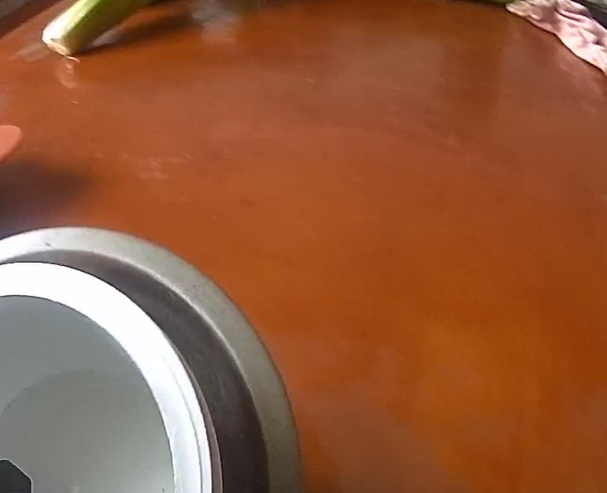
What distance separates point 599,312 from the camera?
0.761ft

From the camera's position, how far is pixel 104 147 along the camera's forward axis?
321mm

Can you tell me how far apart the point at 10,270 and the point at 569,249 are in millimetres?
269

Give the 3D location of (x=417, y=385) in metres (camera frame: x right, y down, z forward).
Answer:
(0.047, 0.053, 0.197)

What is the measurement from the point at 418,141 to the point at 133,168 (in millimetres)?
181

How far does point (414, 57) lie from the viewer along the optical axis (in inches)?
16.90

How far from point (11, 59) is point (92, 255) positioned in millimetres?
494

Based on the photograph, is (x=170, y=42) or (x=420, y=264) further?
(x=170, y=42)

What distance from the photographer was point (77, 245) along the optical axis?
130mm

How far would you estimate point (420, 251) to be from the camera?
0.827ft

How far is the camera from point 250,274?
0.777 ft

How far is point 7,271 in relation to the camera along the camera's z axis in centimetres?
11.4

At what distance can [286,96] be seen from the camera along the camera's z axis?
0.36 metres

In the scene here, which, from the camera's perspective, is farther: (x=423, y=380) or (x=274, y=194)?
(x=274, y=194)

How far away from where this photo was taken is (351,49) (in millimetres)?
435

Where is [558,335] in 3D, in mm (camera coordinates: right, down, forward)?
(123, 33, 220)

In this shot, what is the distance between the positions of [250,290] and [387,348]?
0.218 ft

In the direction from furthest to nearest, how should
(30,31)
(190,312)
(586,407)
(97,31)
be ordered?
(30,31) → (97,31) → (586,407) → (190,312)

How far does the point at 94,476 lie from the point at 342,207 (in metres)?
0.19

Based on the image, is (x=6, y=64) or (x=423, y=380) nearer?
(x=423, y=380)

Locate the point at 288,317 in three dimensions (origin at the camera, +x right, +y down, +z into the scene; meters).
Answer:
(-0.007, 0.031, 0.219)

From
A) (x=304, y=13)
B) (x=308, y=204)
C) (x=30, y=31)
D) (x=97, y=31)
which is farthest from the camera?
(x=30, y=31)

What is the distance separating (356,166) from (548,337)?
144 millimetres
